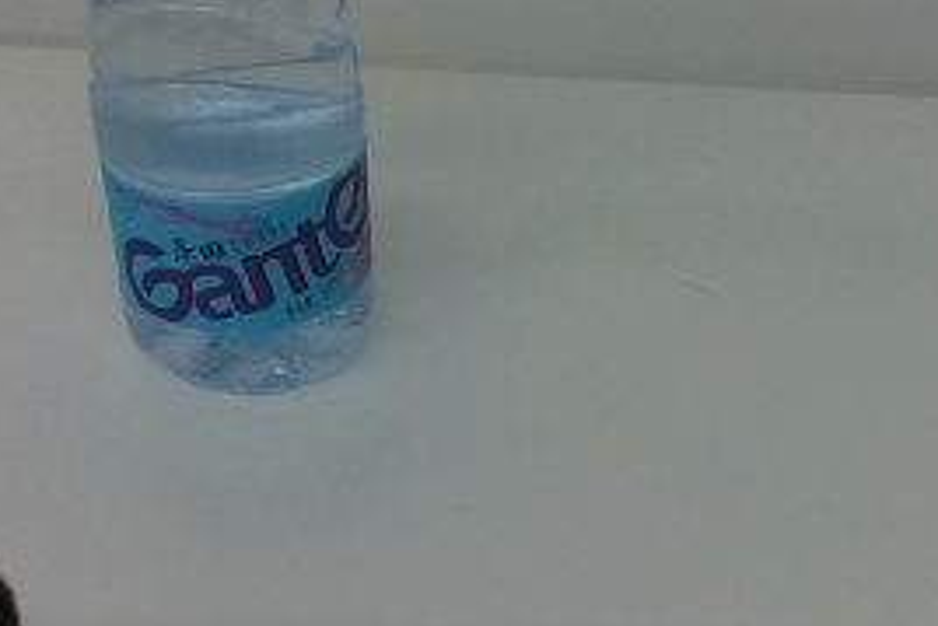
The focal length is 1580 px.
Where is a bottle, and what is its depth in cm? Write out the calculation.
Position in the image: (225, 85)
Opposite edges: (91, 58), (353, 36)
Size in the image = √((353 - 91)² + (58 - 36)²) = 263 px
True size ≈ 6.2 cm
Depth = focal length · true size / size in the image = 1580 · 6.2 / 263 = 37.2 cm
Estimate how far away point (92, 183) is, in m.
0.51
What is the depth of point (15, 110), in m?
0.55
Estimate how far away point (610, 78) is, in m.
0.65
